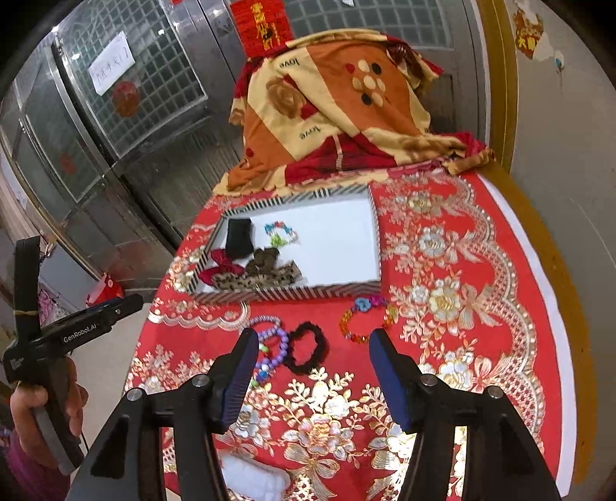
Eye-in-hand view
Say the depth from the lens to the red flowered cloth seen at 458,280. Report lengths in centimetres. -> 29.6 cm
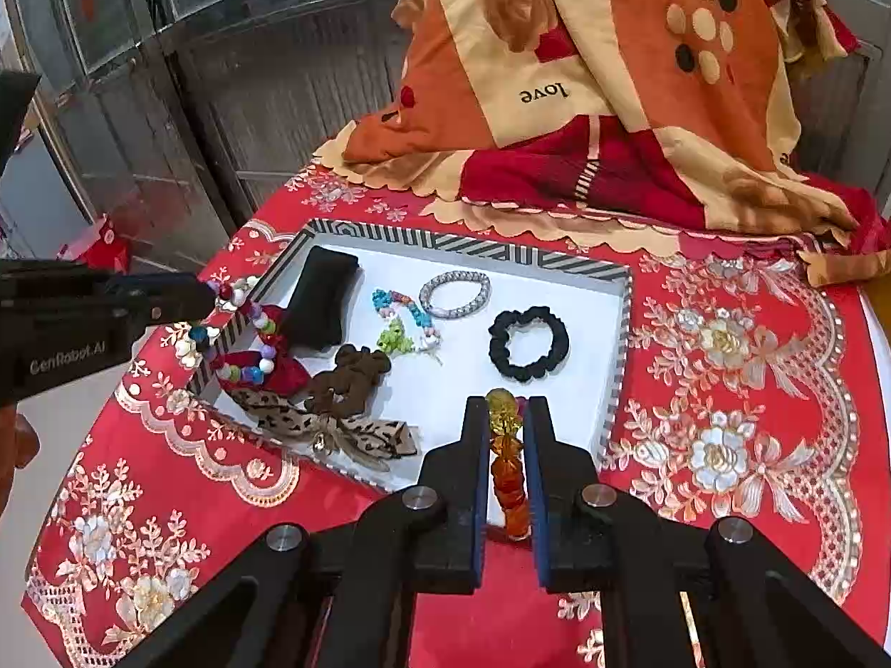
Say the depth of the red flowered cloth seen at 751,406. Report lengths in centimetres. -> 29.9 cm
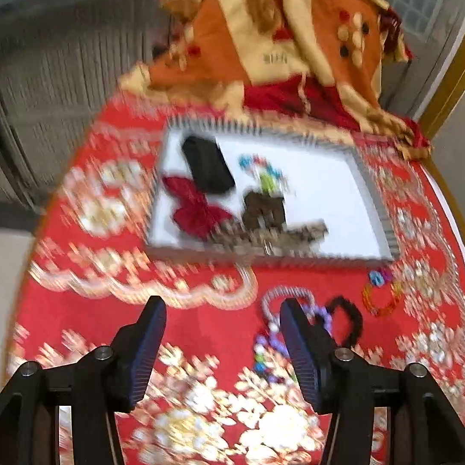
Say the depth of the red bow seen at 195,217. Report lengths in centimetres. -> 28.9 cm
